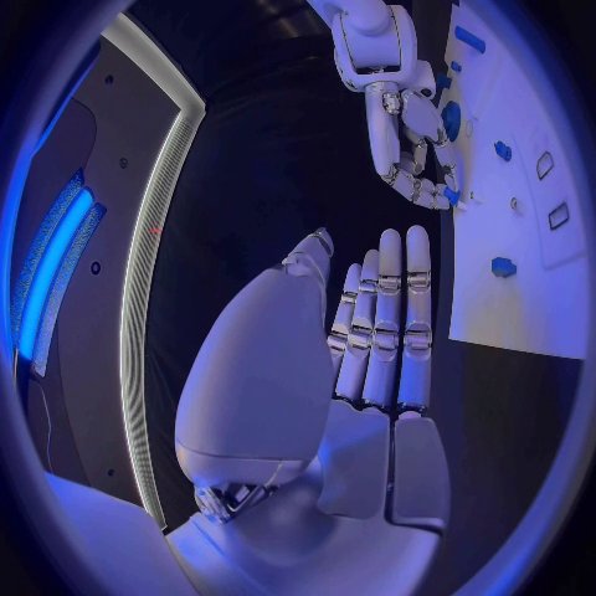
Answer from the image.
> Looking at this photo, what's the depth of the surface at (443,344)?
Around 0.218 m.
> Work out how far the surface at (271,185) is from the surface at (443,344).
Around 0.832 m.
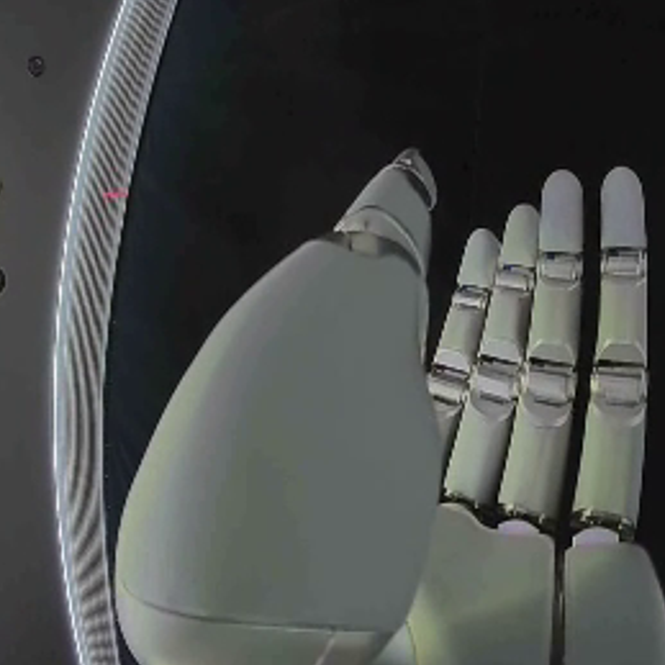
> Looking at this photo, what's the depth of the surface at (607,37)?
Around 0.422 m.
> Work out how far the surface at (622,57) is from the surface at (373,57).
Around 0.525 m.
